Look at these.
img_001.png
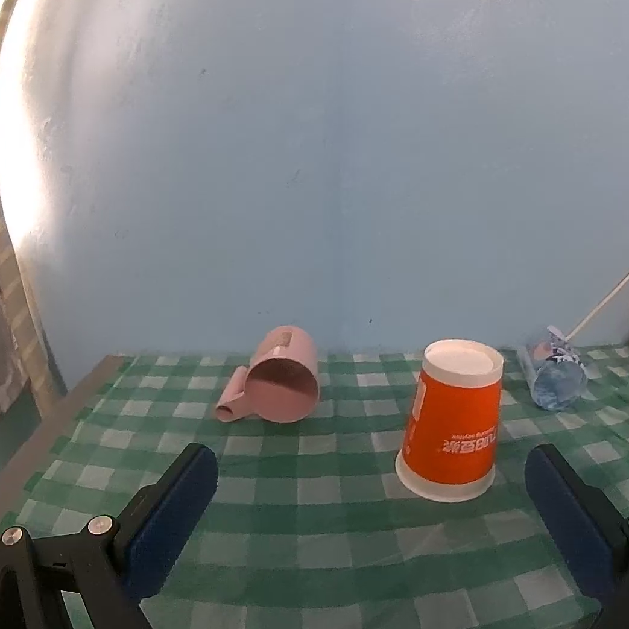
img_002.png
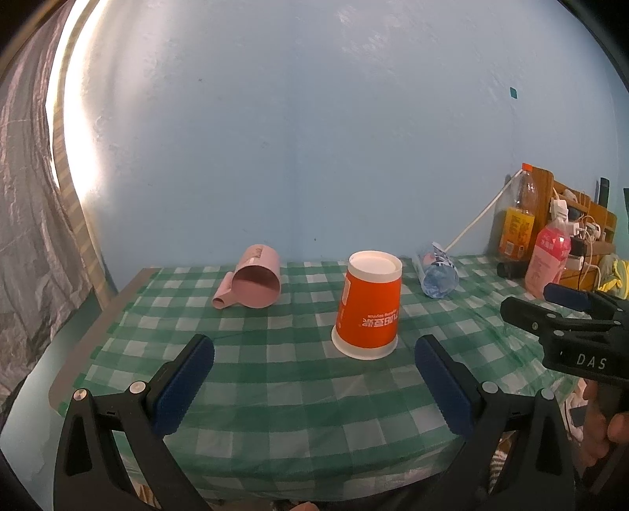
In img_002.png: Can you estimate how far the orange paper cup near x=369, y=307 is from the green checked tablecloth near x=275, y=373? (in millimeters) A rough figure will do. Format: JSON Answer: {"result_mm": 128}
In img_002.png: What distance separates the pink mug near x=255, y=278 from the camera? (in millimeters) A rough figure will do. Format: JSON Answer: {"result_mm": 366}
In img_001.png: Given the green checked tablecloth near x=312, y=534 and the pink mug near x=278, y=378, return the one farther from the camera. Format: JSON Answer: {"result": "pink mug"}
